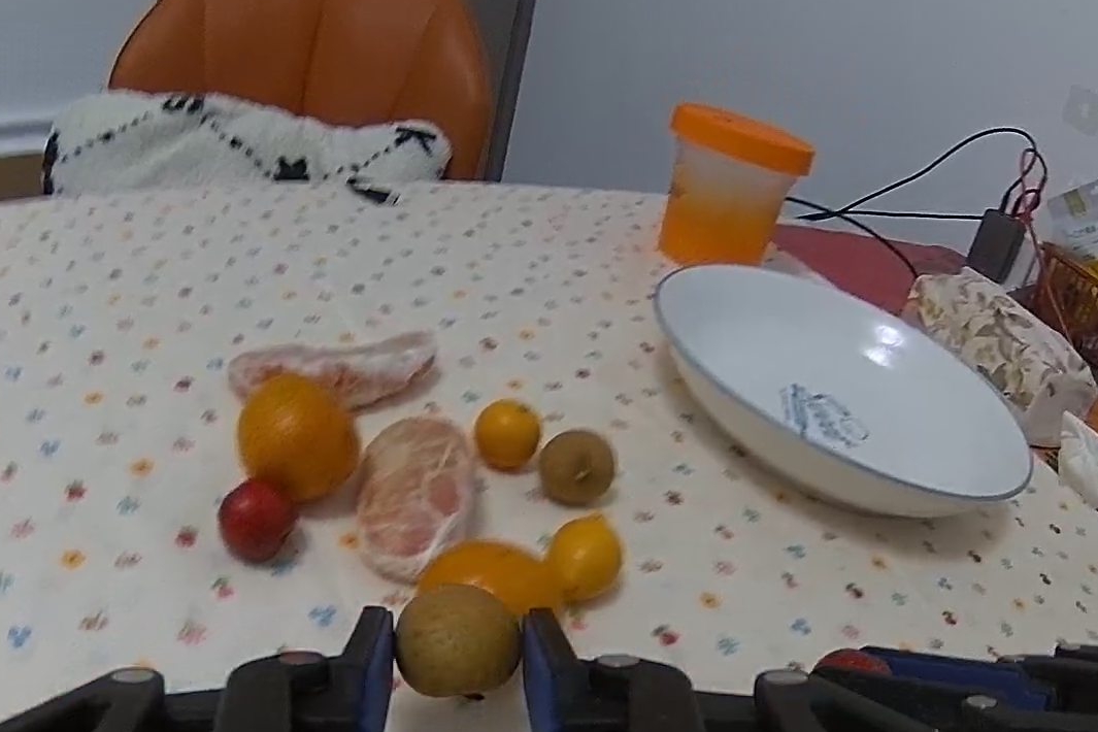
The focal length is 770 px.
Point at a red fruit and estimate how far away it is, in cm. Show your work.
Position in the image: (255, 517)
Opposite edges: (232, 553), (276, 488)
Apparent size = √((276 − 232)² + (553 − 488)²) = 78 px
Real size ≈ 2.3 cm
Distance from the camera = focal length × real size ÷ apparent size = 770 × 2.3 ÷ 78 = 22.7 cm
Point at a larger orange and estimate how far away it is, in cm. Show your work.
Position in the image: (295, 437)
Opposite edges: (243, 406), (354, 470)
Apparent size = √((354 − 243)² + (470 − 406)²) = 128 px
Real size ≈ 4.0 cm
Distance from the camera = focal length × real size ÷ apparent size = 770 × 4.0 ÷ 128 = 24.1 cm
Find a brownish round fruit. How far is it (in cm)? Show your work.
Position in the image: (456, 632)
Opposite edges: (457, 585), (457, 695)
Apparent size = 695 − 585 = 110 px
Real size ≈ 2.1 cm
Distance from the camera = focal length × real size ÷ apparent size = 770 × 2.1 ÷ 110 = 14.7 cm
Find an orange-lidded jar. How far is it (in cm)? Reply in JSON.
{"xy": [736, 171], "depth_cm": 45.4}
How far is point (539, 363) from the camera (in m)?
0.353
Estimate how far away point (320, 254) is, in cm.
41.7
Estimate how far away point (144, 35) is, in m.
0.783
